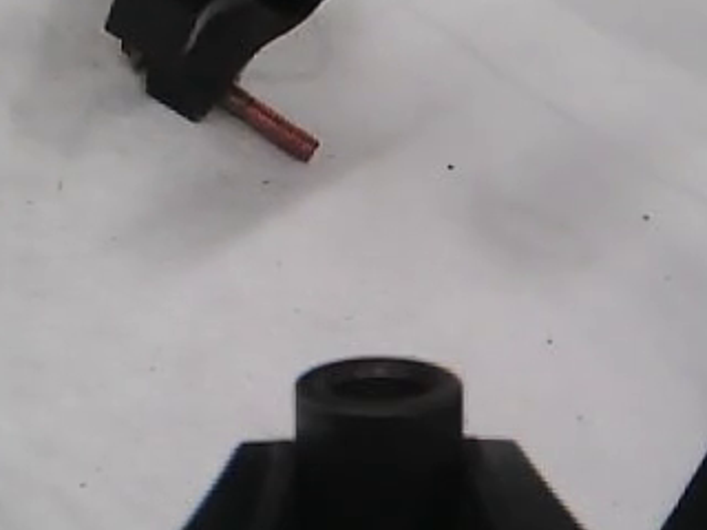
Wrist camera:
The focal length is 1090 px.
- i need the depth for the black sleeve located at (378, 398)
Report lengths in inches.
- about 4.3 in
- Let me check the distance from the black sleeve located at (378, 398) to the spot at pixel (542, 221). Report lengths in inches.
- about 11.6 in
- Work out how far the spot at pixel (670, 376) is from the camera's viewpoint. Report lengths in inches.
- about 14.4 in
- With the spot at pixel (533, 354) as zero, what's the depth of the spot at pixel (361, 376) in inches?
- about -9.0 in
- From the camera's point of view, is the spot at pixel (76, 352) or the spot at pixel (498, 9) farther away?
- the spot at pixel (498, 9)
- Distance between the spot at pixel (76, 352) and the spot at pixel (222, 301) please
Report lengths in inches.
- about 1.8 in
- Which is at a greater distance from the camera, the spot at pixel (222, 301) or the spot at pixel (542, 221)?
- the spot at pixel (542, 221)
